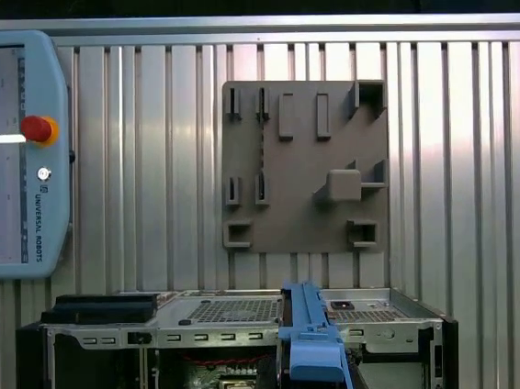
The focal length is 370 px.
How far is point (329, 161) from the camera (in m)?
0.46
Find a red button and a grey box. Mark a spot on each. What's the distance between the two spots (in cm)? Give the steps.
Red button: pixel (35, 127), depth: about 40.1 cm
Grey box: pixel (305, 142), depth: about 45.3 cm
Difference in the image plane: about 30.3 cm
Depth difference = 45.3 - 40.1 = 5.2 cm
Distance = sqrt(difference in the image plane^2 + depth difference^2) = sqrt(30.3^2 + 5.2^2) = 30.7 cm
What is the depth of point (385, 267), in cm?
46.4
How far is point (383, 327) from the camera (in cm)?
29.5
